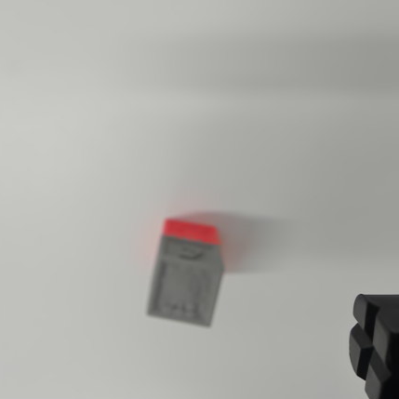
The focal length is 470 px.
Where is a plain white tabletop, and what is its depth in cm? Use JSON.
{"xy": [56, 95], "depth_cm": 45.9}
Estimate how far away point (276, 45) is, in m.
0.447
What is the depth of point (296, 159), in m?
0.467
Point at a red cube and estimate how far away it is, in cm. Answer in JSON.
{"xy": [192, 230], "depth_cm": 46.4}
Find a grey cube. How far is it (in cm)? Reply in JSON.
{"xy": [186, 283], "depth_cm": 38.3}
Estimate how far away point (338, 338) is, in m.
0.502
